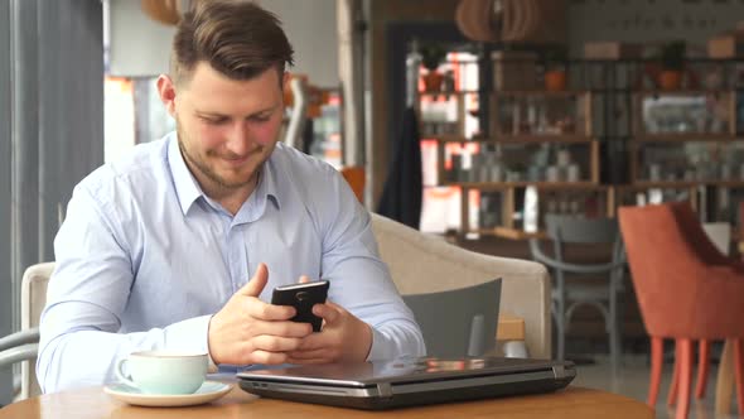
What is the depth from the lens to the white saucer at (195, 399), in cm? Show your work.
Opposite edges: (107, 395), (232, 388)
Actual size across the view ≈ 14.6 cm
Size in pixels = √((232 - 107)² + (395 - 388)²) = 125 px
Focal length ≈ 1320 px
Distance from the camera = focal length · actual size / size in pixels = 1320 · 14.6 / 125 = 154.2 cm
